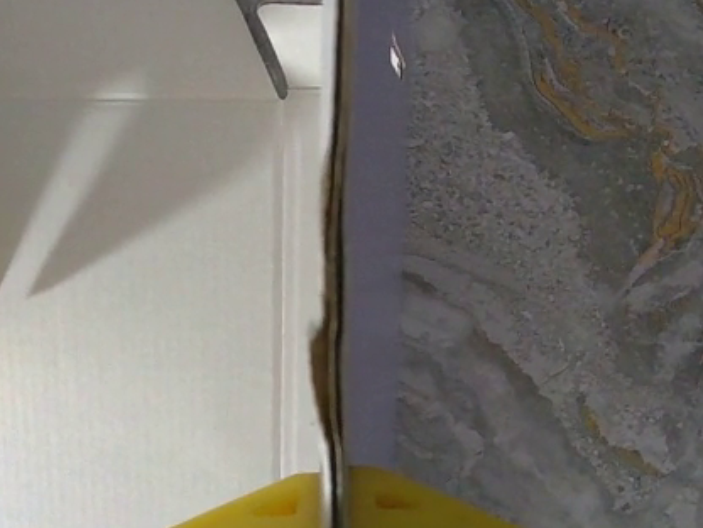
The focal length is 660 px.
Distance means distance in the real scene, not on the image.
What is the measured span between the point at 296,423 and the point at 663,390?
123 mm

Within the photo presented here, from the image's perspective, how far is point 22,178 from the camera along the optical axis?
0.224 m

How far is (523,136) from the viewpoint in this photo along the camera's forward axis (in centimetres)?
21.0

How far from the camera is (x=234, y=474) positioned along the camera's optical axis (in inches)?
9.28

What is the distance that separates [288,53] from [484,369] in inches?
4.82

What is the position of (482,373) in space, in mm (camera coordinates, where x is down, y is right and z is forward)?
(36, 44, 223)

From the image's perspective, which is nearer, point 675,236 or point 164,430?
point 675,236

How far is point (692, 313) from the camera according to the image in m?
0.215

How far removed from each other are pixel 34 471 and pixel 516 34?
22.8 cm

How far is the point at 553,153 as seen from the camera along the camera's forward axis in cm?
21.0

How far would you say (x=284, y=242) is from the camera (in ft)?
0.725

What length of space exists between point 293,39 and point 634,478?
184mm

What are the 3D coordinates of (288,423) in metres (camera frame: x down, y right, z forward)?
(0.056, -0.022, 0.232)

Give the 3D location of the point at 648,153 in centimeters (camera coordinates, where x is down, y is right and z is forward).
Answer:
(-3.5, 9.2, 20.8)

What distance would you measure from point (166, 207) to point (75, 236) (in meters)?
0.035

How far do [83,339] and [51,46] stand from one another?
0.101m

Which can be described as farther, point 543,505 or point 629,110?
point 543,505

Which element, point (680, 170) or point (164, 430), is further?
point (164, 430)

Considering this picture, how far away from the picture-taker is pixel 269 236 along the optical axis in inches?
8.70

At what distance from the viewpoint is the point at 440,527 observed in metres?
0.074

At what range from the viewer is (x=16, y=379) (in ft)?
0.775
